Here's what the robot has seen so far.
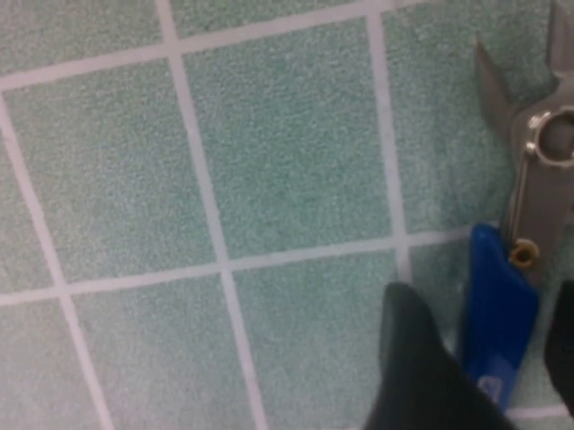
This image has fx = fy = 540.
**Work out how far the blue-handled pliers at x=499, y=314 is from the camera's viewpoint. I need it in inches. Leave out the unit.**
4.3

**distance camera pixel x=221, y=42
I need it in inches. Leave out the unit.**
4.5

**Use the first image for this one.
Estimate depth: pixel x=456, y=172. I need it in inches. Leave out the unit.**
4.7

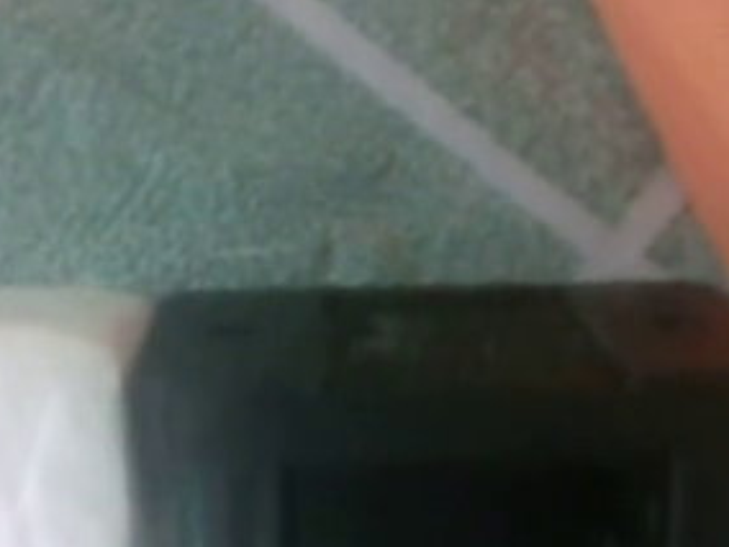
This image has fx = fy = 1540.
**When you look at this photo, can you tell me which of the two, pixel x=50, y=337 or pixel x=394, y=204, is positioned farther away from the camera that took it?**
pixel x=394, y=204

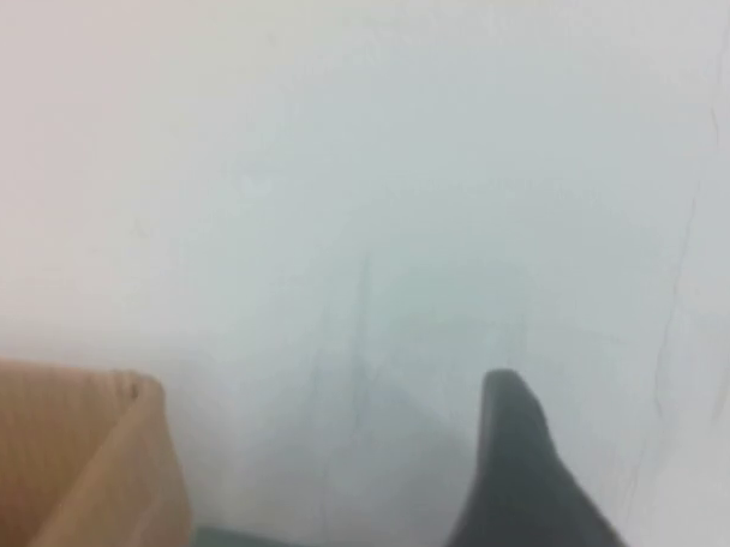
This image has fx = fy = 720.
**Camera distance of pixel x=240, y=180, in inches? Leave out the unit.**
12.0

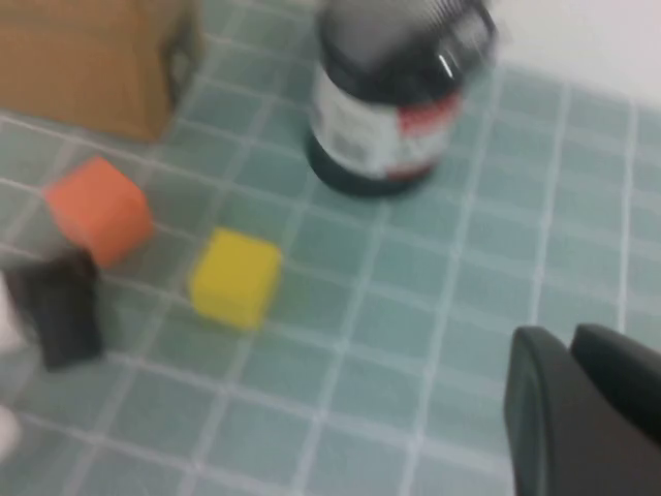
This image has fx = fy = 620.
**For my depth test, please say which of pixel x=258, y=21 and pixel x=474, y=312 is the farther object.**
pixel x=258, y=21

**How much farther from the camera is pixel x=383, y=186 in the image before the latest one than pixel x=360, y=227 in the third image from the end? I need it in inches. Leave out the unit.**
7.4

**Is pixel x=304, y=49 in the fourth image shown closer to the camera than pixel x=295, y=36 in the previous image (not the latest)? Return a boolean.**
False

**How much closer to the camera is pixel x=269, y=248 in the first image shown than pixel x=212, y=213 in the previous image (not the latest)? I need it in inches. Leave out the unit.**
7.2

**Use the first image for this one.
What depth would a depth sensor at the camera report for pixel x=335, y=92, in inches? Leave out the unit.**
4.6

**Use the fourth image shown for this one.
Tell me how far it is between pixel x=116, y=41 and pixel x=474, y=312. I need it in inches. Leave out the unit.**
11.1

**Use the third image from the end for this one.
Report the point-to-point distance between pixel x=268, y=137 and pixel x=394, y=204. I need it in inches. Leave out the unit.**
0.4

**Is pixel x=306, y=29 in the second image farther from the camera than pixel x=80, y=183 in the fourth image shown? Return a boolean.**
False

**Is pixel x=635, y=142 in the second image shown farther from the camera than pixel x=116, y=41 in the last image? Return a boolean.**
False

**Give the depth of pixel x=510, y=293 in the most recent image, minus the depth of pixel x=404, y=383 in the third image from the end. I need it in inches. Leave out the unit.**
12.7

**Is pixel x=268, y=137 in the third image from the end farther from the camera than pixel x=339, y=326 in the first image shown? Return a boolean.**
False

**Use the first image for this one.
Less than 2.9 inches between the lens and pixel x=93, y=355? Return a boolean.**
False

